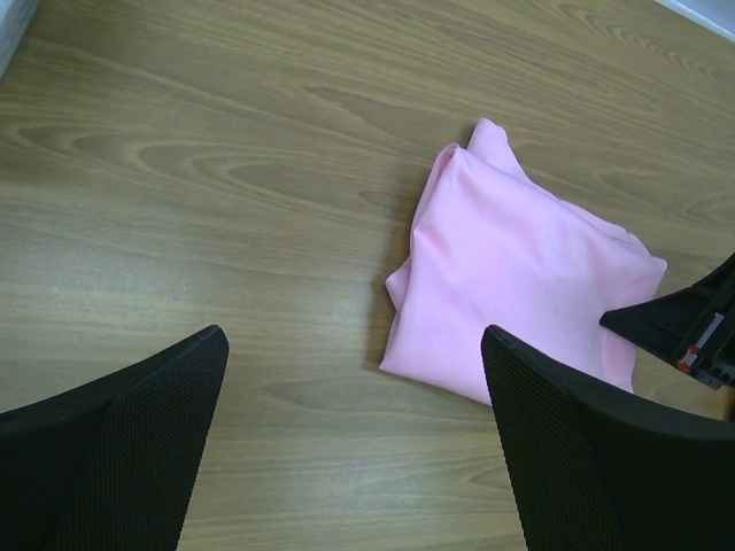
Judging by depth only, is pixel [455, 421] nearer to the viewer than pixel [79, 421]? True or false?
false
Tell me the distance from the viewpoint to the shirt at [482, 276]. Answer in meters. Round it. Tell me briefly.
I'd say 0.34 meters.
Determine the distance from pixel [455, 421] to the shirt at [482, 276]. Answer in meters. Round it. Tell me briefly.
Straight line: 0.12 meters.
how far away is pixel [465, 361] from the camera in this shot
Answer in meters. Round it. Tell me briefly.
The depth is 0.33 meters.
